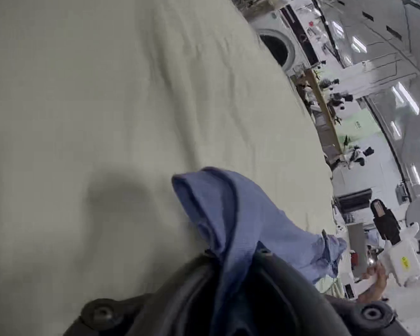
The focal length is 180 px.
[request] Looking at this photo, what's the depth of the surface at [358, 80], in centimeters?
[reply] 444.7
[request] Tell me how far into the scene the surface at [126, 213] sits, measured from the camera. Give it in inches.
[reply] 4.5
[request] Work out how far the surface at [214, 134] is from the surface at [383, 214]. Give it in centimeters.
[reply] 42.0
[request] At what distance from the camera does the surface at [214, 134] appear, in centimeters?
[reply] 21.5
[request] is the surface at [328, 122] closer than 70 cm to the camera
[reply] no
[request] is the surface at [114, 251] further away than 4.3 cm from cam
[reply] yes
